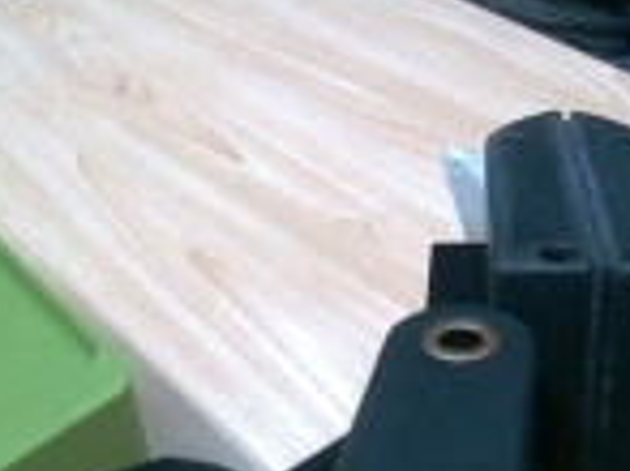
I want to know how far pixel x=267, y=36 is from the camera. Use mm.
About 536 mm.

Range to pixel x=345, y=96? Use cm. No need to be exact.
Its depth is about 49 cm.

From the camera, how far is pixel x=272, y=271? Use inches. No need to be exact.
It's 15 in away.

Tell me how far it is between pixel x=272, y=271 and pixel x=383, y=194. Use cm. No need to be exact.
They're about 7 cm apart.

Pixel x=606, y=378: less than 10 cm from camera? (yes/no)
Yes.

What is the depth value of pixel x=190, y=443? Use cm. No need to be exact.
Its depth is about 33 cm.

